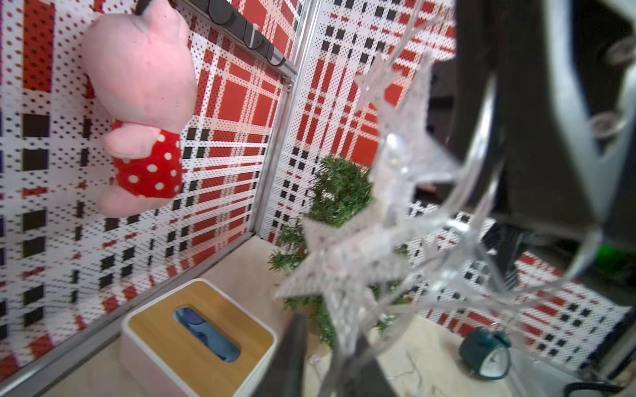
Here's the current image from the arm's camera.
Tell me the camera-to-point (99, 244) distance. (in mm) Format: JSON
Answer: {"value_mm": 325}
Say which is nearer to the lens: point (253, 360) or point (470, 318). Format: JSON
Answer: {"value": "point (253, 360)"}
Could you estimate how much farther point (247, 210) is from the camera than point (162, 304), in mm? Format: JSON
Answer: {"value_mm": 364}
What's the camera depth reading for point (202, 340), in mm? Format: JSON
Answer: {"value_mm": 304}
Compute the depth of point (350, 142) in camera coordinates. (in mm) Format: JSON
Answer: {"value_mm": 635}
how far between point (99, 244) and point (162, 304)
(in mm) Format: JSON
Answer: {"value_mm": 124}
